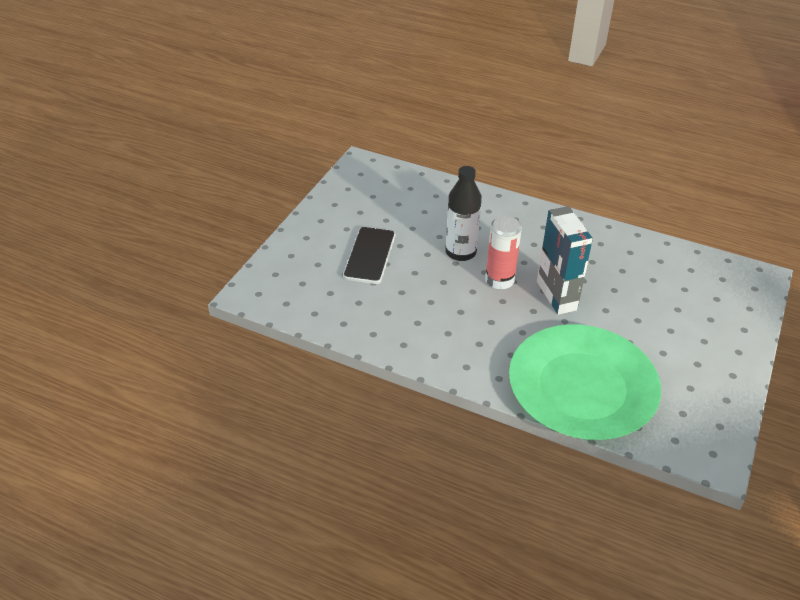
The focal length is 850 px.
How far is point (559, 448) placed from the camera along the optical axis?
2046 mm

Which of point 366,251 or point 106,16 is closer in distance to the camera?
point 366,251

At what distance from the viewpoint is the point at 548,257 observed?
148.6 centimetres

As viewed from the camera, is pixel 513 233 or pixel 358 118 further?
pixel 358 118

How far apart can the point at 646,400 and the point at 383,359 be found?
42.7 cm

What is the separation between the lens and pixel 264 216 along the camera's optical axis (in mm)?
2667

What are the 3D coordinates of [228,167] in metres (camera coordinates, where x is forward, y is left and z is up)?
(2.851, 0.572, 0.442)

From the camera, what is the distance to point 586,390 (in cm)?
137.4

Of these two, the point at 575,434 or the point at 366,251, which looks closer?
the point at 575,434

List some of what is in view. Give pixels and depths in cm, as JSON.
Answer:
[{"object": "can", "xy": [503, 252], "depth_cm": 147.8}, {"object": "plate", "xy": [585, 382], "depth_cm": 138.6}]

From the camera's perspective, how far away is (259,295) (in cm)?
153.0

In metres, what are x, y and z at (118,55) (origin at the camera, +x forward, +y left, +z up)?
(3.382, 1.115, 0.968)

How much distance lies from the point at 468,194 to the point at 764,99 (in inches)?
85.13

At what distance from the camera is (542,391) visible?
4.500 ft

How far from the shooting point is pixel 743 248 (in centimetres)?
257.6

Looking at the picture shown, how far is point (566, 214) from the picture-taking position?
4.709ft

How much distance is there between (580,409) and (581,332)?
15.8cm

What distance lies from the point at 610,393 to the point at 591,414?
0.186 ft
